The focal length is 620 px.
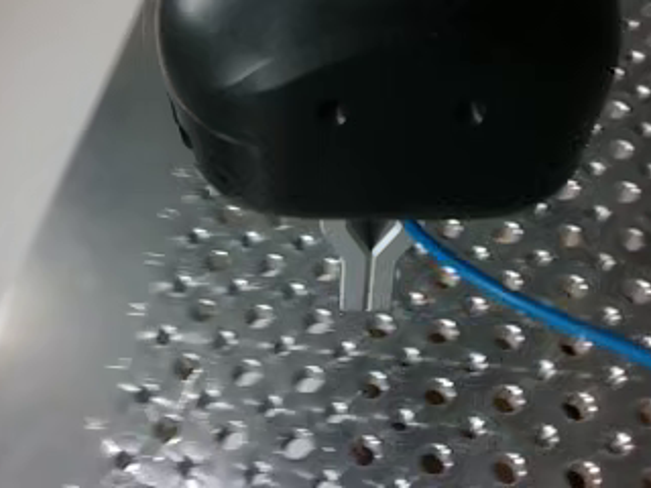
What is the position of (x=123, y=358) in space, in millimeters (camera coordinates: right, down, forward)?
(-66, 38, 201)

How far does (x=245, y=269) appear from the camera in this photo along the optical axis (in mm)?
217

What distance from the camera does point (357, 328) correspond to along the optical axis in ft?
0.657

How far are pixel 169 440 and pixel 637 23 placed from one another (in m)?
0.249

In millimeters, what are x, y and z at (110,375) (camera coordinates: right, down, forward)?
(-69, 42, 198)

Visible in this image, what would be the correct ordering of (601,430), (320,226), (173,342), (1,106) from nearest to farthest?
1. (601,430)
2. (173,342)
3. (320,226)
4. (1,106)

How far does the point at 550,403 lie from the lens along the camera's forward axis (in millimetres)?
181

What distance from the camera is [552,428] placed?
177 mm

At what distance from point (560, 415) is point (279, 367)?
85mm

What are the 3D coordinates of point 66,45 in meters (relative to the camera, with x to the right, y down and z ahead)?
(-0.123, -0.094, 0.296)

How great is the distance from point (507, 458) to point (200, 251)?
123mm

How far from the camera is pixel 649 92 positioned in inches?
9.64

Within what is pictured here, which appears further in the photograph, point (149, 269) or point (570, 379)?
point (149, 269)

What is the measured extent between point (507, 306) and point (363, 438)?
0.209ft

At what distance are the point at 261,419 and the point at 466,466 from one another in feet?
0.201

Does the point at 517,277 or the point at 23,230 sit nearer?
the point at 517,277

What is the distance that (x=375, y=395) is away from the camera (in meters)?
0.187

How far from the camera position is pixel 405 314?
0.202 m

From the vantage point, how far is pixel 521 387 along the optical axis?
185 mm

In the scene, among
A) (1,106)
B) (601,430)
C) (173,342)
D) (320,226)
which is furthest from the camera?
(1,106)

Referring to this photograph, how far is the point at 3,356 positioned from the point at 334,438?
11.5 cm

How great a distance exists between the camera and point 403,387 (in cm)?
18.8

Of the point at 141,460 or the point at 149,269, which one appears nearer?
the point at 141,460
